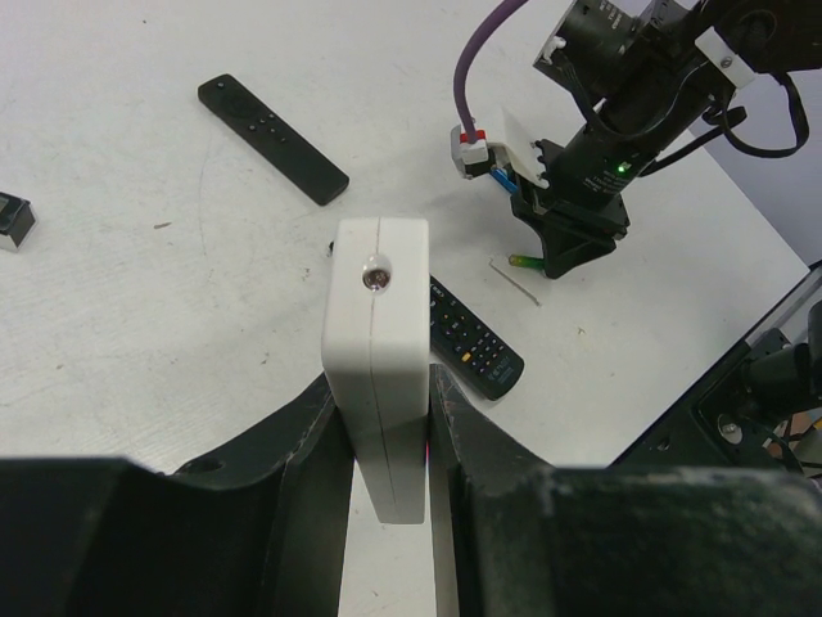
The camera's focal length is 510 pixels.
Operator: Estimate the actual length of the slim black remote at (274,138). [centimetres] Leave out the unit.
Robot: 15.3
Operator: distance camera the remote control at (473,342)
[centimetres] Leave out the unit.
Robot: 40.6
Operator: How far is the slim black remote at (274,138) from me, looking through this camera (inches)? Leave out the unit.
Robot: 17.2
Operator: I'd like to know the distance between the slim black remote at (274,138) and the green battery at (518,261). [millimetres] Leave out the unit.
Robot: 249
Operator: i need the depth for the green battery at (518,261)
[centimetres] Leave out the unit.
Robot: 48.4
